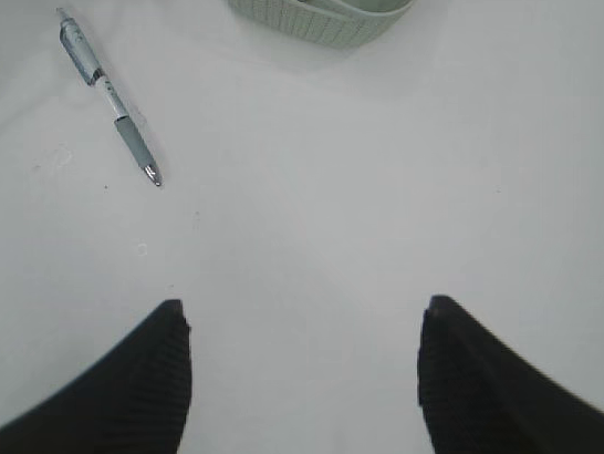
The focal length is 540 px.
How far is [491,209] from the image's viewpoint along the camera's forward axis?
0.438 m

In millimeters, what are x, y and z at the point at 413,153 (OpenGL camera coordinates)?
(89, 59, -433)

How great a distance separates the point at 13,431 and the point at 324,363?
1.142 feet

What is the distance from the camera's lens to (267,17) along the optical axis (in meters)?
0.393

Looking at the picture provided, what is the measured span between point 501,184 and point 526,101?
7.5cm

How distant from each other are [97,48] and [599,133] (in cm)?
41.1

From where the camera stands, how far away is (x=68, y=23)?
0.395m

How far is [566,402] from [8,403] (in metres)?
0.392

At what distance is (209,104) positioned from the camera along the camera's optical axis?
0.413 m

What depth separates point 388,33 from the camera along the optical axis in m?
0.439

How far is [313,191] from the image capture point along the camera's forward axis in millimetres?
419

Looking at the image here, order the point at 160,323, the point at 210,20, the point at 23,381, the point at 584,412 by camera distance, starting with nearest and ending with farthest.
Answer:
the point at 584,412 → the point at 160,323 → the point at 23,381 → the point at 210,20

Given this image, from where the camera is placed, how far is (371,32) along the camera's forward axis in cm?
37.6

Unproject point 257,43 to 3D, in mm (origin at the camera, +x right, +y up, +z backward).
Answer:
(-35, 144, -422)

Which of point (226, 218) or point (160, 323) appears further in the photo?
point (226, 218)

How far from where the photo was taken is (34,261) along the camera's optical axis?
0.387 metres

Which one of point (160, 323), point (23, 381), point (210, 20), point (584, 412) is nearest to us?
point (584, 412)

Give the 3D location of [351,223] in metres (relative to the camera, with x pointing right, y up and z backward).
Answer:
(0.038, 0.003, -0.421)

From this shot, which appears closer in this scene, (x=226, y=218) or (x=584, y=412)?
(x=584, y=412)

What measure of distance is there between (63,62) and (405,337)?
32.8 centimetres

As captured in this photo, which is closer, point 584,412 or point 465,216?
point 584,412

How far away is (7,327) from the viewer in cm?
38.1

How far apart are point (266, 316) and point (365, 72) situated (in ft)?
0.682
